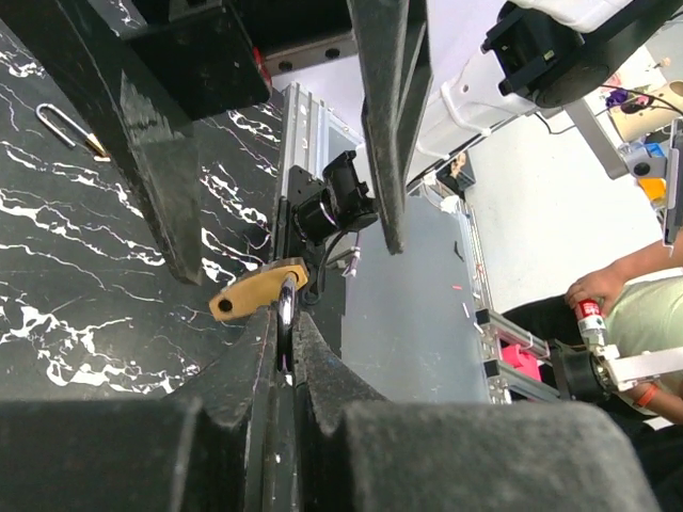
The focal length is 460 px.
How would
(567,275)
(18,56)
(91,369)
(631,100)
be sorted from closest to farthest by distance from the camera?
(91,369) < (18,56) < (567,275) < (631,100)

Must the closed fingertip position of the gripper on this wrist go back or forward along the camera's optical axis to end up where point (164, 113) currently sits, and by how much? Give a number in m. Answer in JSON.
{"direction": "forward", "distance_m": 0.025}

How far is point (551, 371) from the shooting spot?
1097 mm

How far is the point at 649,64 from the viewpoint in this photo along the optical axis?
278.4cm

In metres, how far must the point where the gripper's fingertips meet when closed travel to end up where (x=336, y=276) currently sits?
0.54

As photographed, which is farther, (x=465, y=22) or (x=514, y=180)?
(x=514, y=180)

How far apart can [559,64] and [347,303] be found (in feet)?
1.31

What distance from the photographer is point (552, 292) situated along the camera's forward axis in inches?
99.33

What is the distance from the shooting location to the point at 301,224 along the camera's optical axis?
627 millimetres

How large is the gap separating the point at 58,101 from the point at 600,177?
274.2 cm

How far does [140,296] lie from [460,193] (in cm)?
285.4

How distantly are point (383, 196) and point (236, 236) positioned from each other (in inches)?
17.56

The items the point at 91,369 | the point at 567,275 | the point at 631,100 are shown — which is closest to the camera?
the point at 91,369

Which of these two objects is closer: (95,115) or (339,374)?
(339,374)

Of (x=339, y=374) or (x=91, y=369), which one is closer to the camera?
(x=339, y=374)

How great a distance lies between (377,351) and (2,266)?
48.9 centimetres

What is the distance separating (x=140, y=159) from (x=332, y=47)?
89 millimetres

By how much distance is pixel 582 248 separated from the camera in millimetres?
2515

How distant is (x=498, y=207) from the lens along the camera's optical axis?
2.96 m

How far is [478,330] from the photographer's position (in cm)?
94.4

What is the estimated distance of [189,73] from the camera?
6.85 inches

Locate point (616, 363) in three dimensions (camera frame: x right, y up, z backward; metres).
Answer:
(0.586, -0.231, -1.052)

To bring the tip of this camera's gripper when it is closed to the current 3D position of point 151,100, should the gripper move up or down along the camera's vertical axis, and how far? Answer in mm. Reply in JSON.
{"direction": "up", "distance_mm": 76}

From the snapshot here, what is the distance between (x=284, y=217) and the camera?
63.8 centimetres

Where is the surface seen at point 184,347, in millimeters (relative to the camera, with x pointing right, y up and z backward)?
(-161, -93, -457)

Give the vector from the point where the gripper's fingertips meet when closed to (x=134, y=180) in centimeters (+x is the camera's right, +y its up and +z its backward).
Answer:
(-5.1, 4.5, -0.1)

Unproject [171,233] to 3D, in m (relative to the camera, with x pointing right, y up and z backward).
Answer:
(-0.061, 0.008, -0.159)
